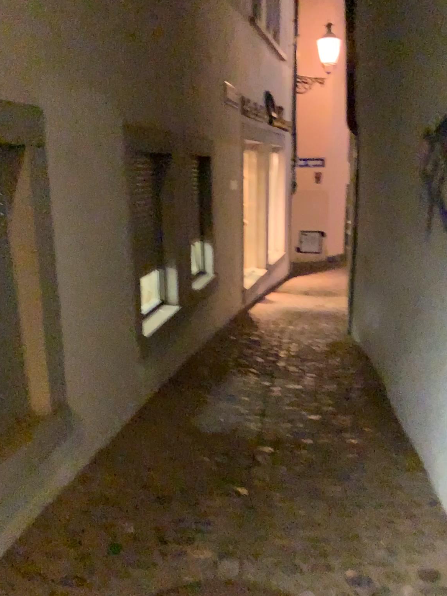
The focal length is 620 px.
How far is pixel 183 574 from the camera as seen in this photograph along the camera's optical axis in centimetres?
231

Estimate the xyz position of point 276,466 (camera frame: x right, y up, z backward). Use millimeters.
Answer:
(283, -894, -3248)

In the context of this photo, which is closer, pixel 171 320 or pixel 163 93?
pixel 163 93

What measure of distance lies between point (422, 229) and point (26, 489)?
8.39 feet

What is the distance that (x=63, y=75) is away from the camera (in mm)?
2729

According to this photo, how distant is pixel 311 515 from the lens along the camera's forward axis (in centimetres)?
273

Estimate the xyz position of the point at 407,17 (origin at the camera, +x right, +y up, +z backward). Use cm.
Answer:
(114, 174, -385)

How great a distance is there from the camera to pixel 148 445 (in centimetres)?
347

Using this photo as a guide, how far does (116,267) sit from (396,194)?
222 cm

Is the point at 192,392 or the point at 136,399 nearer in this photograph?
the point at 136,399

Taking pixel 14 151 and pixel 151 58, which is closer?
pixel 14 151

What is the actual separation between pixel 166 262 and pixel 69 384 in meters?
1.67

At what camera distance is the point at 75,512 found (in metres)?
2.72

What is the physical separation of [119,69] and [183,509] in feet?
7.53

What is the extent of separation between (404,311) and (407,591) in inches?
88.9

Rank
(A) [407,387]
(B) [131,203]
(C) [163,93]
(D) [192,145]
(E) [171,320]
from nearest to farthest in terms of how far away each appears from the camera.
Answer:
(B) [131,203] < (A) [407,387] < (C) [163,93] < (E) [171,320] < (D) [192,145]

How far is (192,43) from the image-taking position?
4826 millimetres

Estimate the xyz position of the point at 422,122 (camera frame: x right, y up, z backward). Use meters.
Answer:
(1.16, 1.02, -3.59)

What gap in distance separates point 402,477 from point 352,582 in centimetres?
94

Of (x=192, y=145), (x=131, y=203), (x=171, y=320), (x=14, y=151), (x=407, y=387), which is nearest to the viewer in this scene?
(x=14, y=151)

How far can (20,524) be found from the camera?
7.93 feet

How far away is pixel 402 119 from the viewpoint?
13.8 ft

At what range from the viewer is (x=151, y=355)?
407 centimetres
